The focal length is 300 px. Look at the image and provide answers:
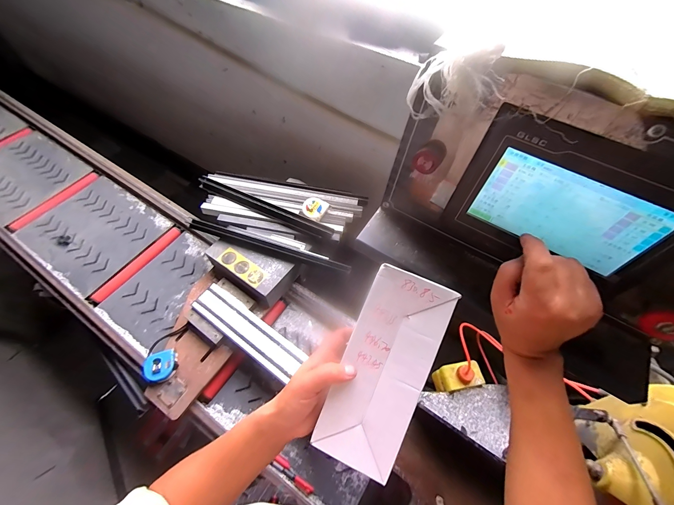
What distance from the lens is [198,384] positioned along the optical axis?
700 millimetres

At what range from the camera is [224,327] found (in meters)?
0.730

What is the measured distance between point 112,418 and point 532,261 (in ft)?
5.481

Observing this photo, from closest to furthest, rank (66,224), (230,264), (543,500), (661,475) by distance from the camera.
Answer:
1. (543,500)
2. (661,475)
3. (230,264)
4. (66,224)

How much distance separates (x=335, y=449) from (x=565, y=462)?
219 mm

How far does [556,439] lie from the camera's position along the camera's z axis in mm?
278

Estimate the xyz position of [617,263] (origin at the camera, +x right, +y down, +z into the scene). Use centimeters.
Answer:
(28.3, 1.1, 29.9)

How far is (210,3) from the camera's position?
3.049 feet

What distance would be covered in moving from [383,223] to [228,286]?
0.544 m

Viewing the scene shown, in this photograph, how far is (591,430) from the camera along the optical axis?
0.521 metres

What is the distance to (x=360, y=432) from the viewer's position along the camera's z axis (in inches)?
12.88

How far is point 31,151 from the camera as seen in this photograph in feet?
3.682

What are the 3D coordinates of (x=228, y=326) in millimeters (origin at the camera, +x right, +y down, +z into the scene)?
(-267, 182, 726)

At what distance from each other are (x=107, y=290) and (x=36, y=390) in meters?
0.989

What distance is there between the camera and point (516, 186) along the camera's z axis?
0.995 ft

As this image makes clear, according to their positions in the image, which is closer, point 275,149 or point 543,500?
point 543,500

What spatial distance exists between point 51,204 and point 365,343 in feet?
4.137

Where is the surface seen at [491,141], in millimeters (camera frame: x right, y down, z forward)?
(151, -109, 289)

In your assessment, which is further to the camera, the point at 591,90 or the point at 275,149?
the point at 275,149

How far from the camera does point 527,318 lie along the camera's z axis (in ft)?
0.896

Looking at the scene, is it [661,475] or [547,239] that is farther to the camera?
[661,475]

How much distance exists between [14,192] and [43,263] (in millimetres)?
362

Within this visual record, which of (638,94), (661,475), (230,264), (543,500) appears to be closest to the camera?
(638,94)
